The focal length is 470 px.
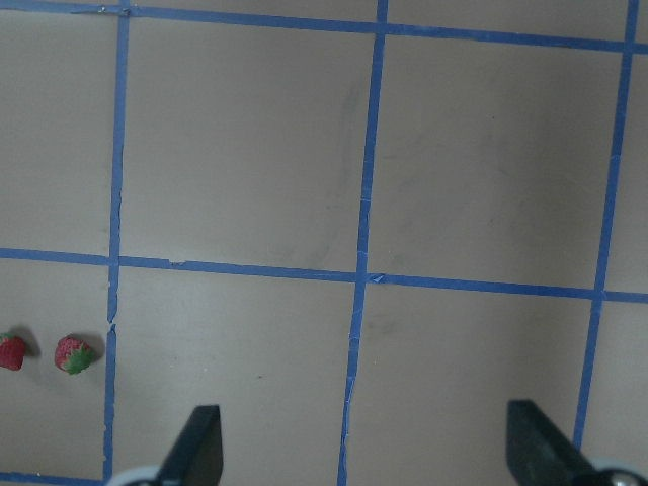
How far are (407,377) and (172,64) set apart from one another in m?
0.380

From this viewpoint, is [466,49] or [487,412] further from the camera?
[487,412]

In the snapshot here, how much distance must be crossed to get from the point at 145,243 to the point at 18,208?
12.7 centimetres

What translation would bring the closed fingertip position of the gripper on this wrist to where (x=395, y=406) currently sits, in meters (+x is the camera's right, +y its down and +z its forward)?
(0.059, 0.107, 0.319)

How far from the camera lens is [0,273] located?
46.4 cm

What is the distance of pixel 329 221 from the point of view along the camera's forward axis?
0.458 meters

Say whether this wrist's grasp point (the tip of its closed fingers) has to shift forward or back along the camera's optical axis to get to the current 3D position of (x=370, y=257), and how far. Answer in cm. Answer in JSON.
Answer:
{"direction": "forward", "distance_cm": 30.2}

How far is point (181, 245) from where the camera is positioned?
46.1cm

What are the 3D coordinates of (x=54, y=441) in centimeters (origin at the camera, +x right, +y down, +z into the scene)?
(-28.0, 20.4, 48.4)

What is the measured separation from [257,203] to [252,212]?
1.0cm

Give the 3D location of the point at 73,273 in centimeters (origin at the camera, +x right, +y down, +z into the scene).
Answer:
(-24.9, 2.9, 46.4)

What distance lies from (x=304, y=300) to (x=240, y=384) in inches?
4.27

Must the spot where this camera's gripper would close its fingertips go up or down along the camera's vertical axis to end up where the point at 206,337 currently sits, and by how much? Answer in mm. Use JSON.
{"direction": "down", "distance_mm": 36}

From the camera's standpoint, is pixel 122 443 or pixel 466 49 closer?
pixel 466 49

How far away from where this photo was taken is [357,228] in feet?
1.506

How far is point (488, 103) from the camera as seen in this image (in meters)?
0.445

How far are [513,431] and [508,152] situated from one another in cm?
36.2

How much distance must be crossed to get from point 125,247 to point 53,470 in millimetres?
250

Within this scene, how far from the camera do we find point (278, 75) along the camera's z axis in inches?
17.43

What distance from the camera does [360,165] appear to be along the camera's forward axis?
0.452 m

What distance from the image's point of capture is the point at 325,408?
47.9 cm

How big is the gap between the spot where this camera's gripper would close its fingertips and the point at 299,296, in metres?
0.308

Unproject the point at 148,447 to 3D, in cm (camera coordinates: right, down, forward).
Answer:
(-18.3, 20.9, 48.4)

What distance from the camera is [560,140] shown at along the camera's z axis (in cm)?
44.9
